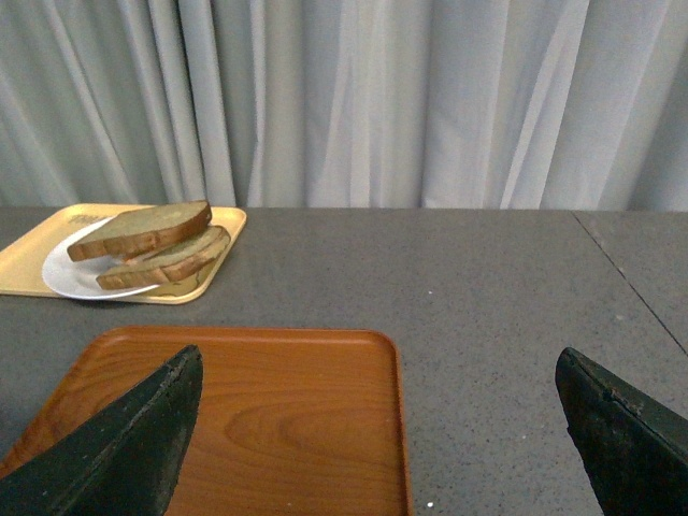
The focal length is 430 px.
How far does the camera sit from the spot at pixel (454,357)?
roughly 41.7 cm
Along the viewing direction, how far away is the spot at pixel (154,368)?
roughly 40.9 cm
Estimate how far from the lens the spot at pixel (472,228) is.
roughly 62.5 cm
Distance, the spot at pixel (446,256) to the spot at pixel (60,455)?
roughly 53.4 cm
